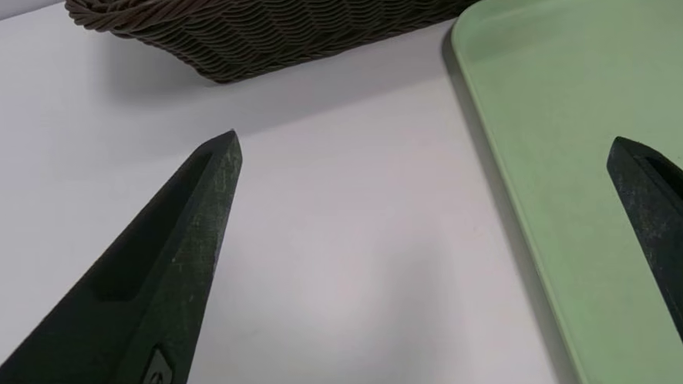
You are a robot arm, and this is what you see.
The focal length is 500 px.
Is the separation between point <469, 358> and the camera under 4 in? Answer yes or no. No.
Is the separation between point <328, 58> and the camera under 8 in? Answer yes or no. No.
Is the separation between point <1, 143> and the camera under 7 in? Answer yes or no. No.
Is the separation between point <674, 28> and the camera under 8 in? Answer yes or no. No.
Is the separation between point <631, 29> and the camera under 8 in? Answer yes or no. No.
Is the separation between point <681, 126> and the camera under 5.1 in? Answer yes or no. No.
